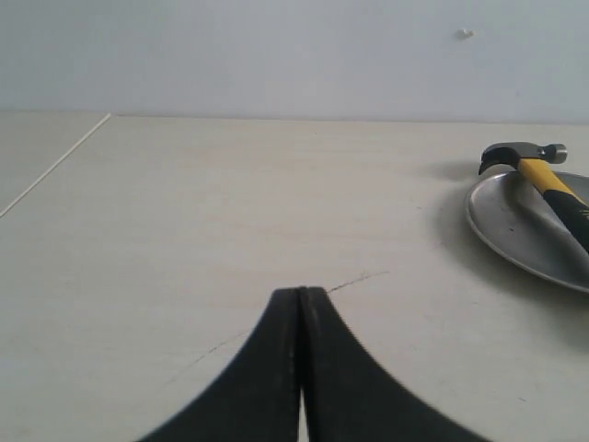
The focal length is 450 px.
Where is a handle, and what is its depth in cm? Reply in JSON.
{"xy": [569, 207], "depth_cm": 41.4}
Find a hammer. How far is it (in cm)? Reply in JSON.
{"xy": [528, 158], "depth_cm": 49.8}
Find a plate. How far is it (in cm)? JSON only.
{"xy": [510, 216], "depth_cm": 45.3}
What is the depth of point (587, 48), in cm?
58.5
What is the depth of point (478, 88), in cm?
63.0
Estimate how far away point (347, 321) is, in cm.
35.0
